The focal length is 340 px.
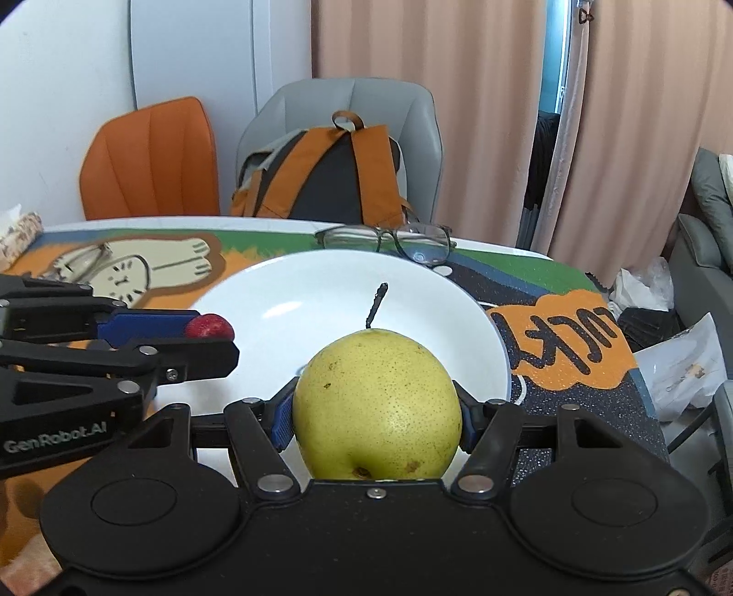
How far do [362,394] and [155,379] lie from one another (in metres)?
0.07

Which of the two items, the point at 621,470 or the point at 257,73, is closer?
the point at 621,470

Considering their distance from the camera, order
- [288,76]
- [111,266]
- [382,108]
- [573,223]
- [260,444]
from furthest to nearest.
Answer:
[573,223] → [288,76] → [382,108] → [111,266] → [260,444]

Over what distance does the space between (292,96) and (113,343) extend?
74.3cm

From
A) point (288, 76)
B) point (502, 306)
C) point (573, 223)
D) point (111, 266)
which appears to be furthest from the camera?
point (573, 223)

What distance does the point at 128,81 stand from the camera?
2.453 ft

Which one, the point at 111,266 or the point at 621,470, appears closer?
the point at 621,470

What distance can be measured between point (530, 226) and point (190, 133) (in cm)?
143.4

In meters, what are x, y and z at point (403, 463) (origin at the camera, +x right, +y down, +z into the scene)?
(0.008, 0.044, 0.086)

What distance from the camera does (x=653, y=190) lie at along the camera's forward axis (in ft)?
3.75

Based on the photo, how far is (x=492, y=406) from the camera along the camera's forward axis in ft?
0.31

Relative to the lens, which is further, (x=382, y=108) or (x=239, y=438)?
(x=382, y=108)

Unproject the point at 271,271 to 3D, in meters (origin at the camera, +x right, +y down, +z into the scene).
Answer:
(-0.077, -0.023, 0.244)

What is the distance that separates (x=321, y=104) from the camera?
0.67 meters

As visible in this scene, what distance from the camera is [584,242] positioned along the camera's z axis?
1383 millimetres

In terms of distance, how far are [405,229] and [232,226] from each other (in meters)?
0.21

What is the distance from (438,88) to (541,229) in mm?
764

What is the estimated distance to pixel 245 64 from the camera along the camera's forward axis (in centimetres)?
74.2

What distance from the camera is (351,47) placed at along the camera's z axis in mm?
1046

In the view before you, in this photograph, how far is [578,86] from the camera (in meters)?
0.95

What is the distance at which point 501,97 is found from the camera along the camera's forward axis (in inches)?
42.56

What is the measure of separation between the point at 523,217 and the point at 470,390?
1.47 m

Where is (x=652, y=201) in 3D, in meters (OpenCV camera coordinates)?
(1.315, -0.481, 1.176)
